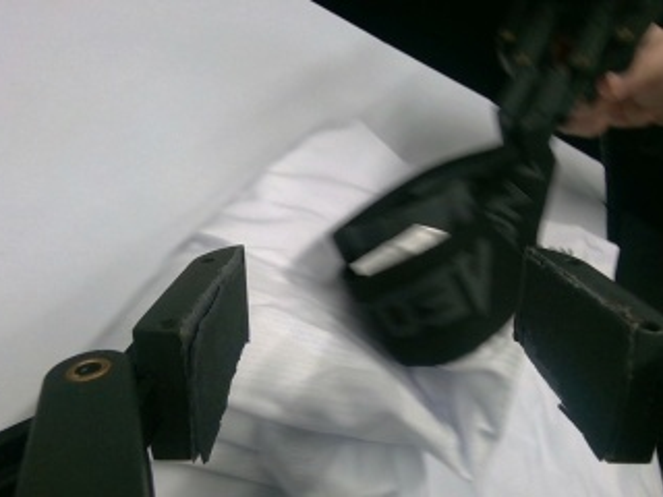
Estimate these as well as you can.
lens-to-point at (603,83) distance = 236 mm.
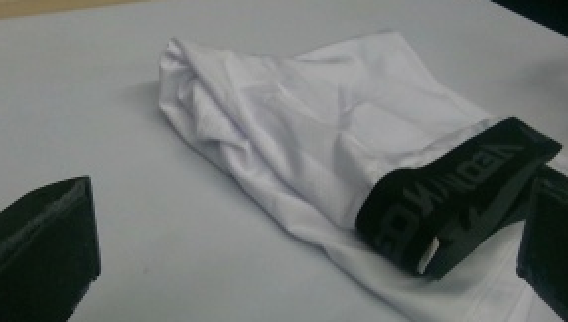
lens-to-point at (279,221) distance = 229 mm.
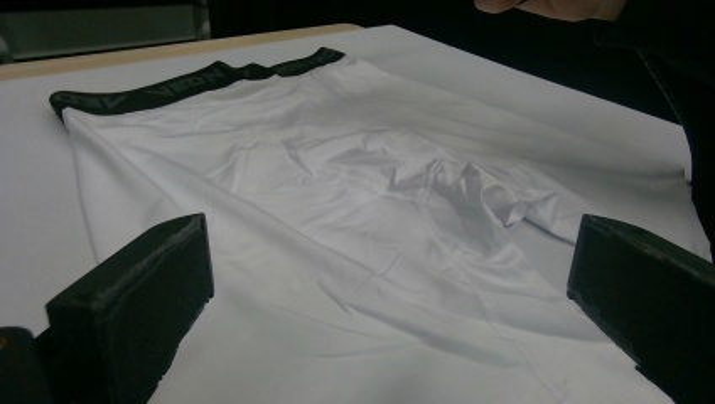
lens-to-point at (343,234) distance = 228 mm.
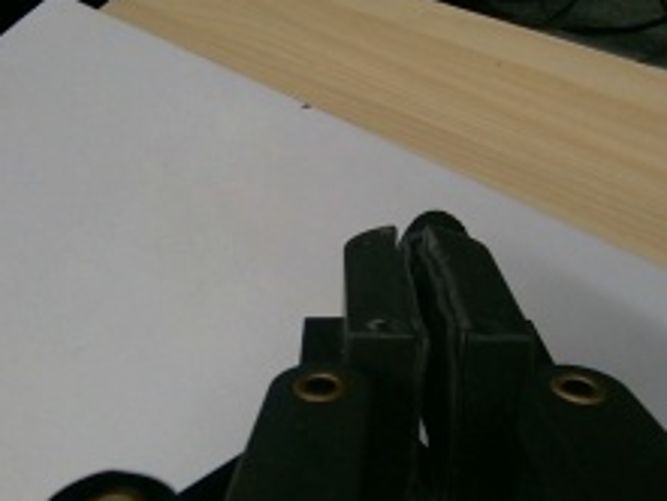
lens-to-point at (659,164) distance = 238 mm.
